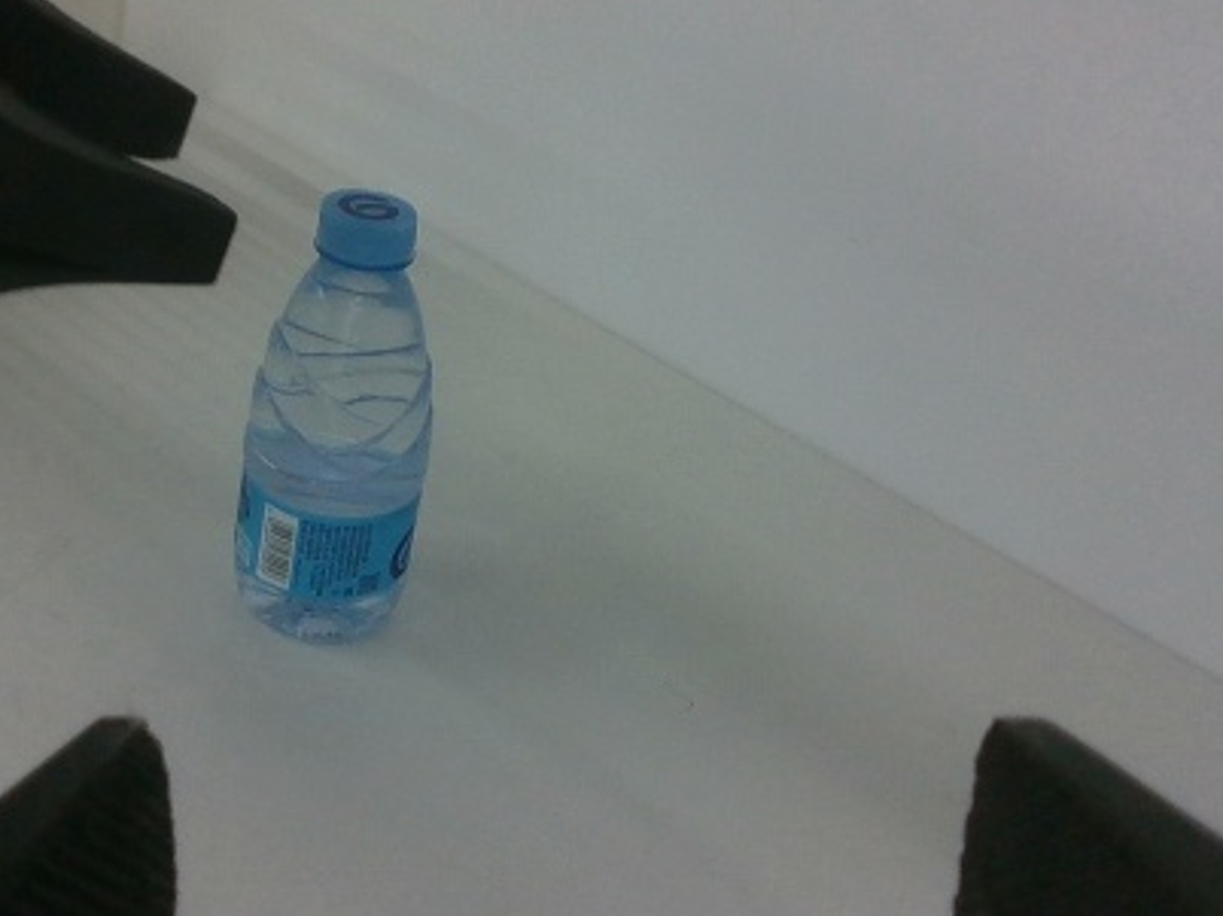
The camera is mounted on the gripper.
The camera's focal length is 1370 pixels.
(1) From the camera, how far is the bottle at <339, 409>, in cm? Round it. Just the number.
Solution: 44
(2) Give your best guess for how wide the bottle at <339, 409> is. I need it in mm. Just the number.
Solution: 60
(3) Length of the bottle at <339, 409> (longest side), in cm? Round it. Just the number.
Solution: 16
